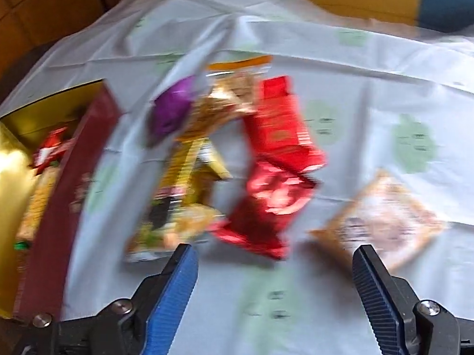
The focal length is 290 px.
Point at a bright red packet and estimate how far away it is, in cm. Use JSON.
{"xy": [277, 192], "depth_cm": 20.9}
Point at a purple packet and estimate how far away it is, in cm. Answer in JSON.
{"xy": [169, 113], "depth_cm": 27.6}
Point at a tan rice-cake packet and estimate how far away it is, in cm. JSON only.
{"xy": [385, 218], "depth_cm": 18.9}
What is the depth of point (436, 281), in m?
0.177
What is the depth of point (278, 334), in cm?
17.2
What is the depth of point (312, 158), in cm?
24.0
